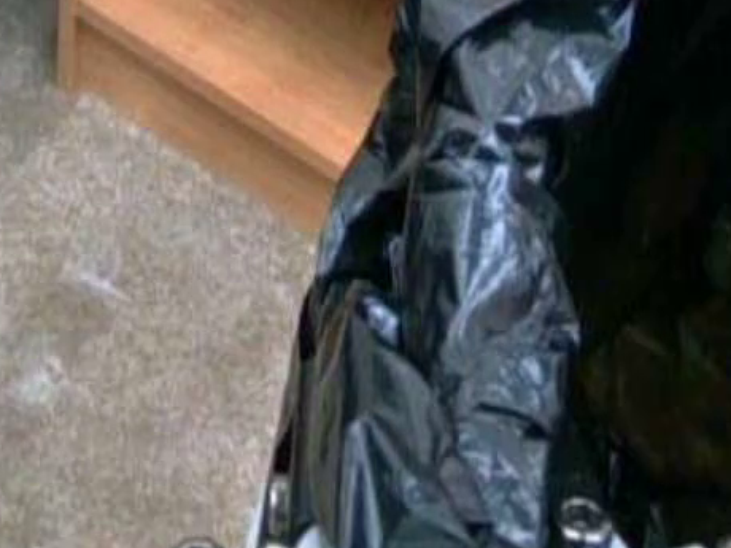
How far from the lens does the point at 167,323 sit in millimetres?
531

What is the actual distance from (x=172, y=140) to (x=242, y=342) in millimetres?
154

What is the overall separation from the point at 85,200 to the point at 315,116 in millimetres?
177

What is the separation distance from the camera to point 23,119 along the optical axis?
1.920ft

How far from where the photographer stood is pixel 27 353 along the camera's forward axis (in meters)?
0.481

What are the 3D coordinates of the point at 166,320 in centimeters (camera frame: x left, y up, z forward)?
(13.9, -2.4, 53.3)

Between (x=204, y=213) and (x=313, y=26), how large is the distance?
156 millimetres

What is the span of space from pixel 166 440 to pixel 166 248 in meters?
0.126

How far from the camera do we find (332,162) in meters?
0.573

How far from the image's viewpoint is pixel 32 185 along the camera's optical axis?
55.6 cm

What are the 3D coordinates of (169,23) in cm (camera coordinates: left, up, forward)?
(15.2, 14.4, 59.9)

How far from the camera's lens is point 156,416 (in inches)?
19.26

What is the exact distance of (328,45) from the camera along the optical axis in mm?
650

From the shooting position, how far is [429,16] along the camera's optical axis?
0.132 metres
